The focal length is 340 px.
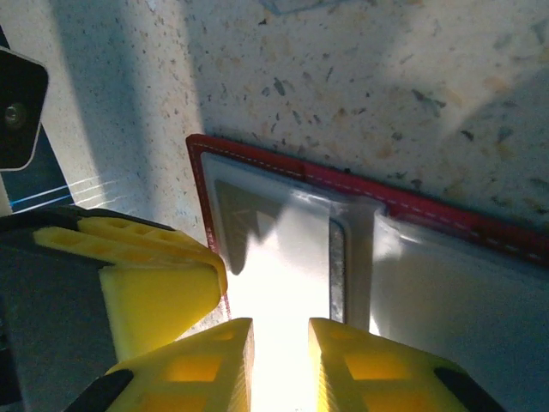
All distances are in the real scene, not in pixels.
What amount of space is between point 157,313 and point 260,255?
3.7cm

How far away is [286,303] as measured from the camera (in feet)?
0.367

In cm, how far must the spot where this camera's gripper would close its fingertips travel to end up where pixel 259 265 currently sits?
2.8

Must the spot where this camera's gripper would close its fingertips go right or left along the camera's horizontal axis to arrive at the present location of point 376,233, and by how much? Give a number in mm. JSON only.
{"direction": "right", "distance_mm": 20}

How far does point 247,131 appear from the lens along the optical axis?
0.107 meters

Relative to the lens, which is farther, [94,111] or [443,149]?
[94,111]

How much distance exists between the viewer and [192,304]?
0.114m

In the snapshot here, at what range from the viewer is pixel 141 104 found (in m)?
0.166

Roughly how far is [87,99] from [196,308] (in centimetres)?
20.0

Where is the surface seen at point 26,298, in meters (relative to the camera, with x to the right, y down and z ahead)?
(-0.073, 0.026, 0.097)

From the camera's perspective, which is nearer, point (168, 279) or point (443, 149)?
point (443, 149)

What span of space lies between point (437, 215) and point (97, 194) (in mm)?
365

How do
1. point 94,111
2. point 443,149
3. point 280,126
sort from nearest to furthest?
point 443,149, point 280,126, point 94,111

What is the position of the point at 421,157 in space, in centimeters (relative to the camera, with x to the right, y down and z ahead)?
(2.9, -1.0, 6.6)

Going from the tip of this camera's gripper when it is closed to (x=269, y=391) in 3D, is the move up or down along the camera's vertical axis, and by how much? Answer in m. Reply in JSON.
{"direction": "down", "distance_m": 0.057}

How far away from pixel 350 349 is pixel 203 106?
9.4 cm

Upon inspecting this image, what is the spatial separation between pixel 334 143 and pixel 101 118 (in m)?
0.208

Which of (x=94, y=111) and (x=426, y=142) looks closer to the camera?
(x=426, y=142)

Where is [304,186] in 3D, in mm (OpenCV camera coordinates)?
(7, -6, 86)

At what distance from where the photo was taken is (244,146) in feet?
0.351

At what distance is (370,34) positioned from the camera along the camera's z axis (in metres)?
0.064

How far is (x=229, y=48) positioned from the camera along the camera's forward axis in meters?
0.098

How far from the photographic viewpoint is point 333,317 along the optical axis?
9.3 cm

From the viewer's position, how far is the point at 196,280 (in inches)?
4.50

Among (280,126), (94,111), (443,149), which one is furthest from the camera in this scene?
(94,111)

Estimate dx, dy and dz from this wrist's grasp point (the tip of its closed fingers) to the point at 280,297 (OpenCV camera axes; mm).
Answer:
(0, -5, 20)
